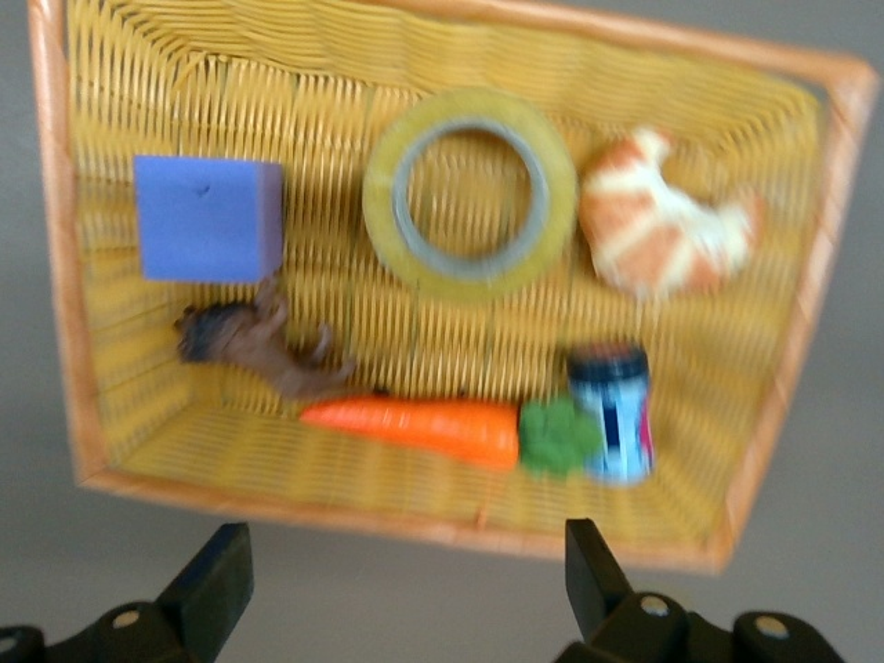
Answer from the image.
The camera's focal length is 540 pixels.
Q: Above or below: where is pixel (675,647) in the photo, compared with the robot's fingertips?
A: below
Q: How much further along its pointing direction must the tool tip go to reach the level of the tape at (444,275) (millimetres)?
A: 139 mm
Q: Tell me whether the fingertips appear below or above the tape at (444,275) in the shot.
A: below
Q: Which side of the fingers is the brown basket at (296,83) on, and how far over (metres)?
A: 0.073 m left
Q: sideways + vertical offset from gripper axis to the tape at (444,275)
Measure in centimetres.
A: 1.2 cm right, 7.6 cm up
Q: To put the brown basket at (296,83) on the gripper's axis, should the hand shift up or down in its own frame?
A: up
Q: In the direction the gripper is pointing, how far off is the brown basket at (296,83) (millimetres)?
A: 166 mm
